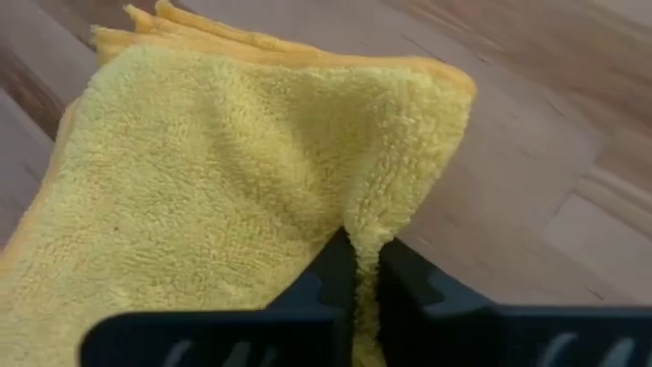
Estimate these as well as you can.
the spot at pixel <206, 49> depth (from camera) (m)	0.121
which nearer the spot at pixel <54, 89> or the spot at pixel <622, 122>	spot at pixel <622, 122>
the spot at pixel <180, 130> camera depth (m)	0.115
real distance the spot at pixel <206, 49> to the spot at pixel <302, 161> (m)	0.058
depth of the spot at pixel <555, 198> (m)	0.099
